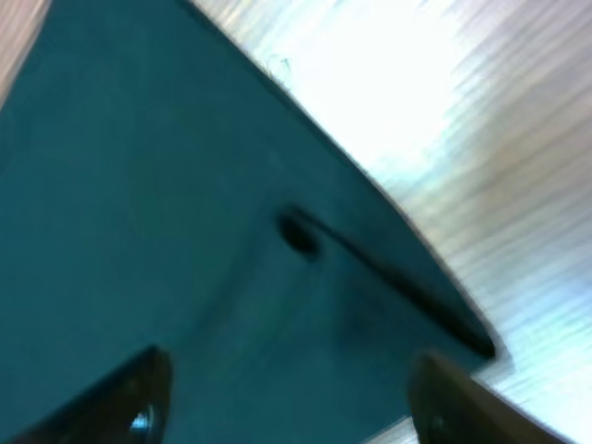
Estimate the distance from the camera to the surface at (357, 402). Answer: about 8.7 inches
Find which of the surface at (280, 246) and the surface at (448, 64) lies farther from the camera. Answer: the surface at (280, 246)
How far would I have to move to get from the surface at (280, 246) to the surface at (174, 112) in a straight line? Answer: about 3.7 inches
what depth is the surface at (67, 317) at Answer: about 11.0 inches
Identify the one closer to the camera: the surface at (64, 343) or the surface at (174, 112). Answer: the surface at (174, 112)
what's the real distance the surface at (448, 64) to the surface at (357, 402) Answer: about 7.0 inches
how far between the surface at (67, 317) and the surface at (64, 343) Answer: about 0.9 inches
How far off is the surface at (265, 305) from whoever took this picture? Answer: about 8.9 inches
